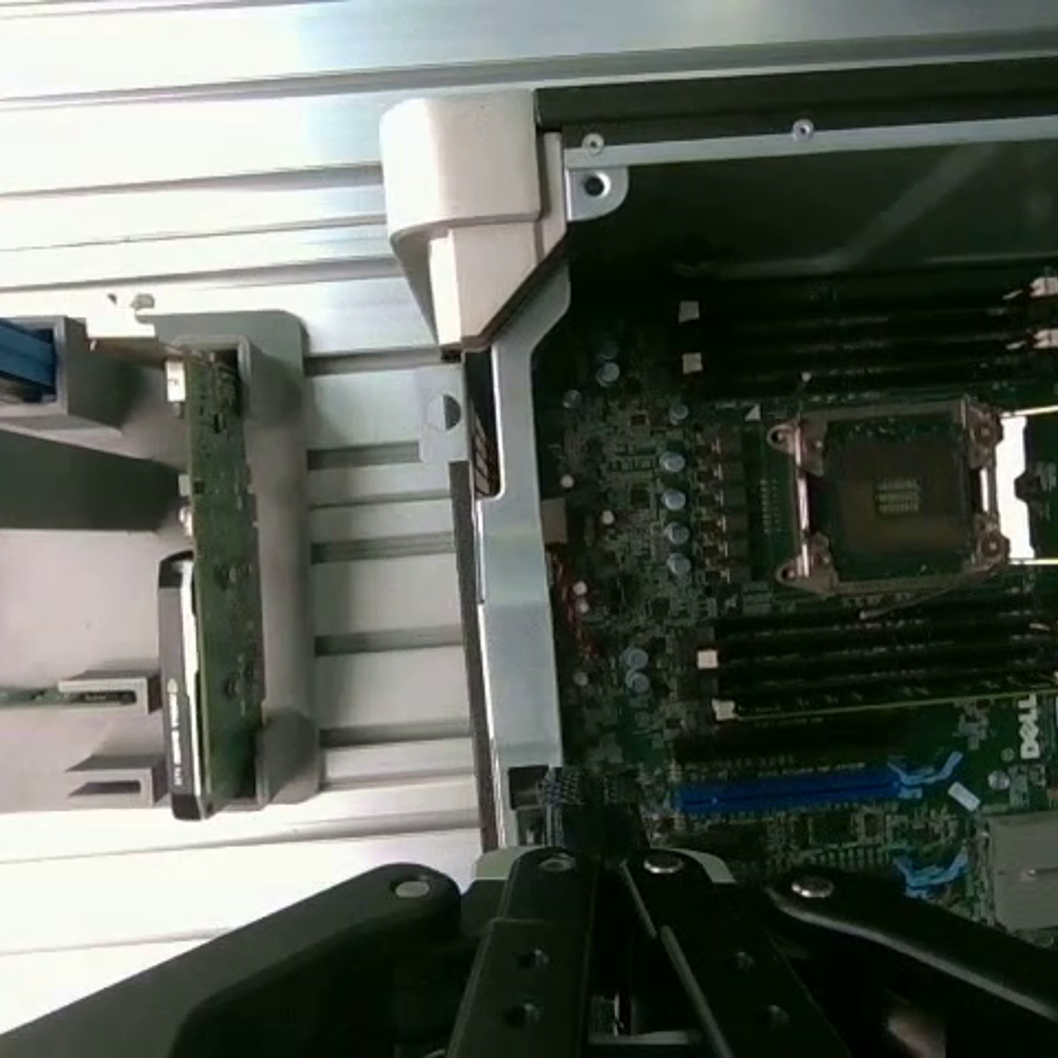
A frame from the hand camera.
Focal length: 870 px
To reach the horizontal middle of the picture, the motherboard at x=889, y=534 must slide left.
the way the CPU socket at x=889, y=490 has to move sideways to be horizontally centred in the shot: left.
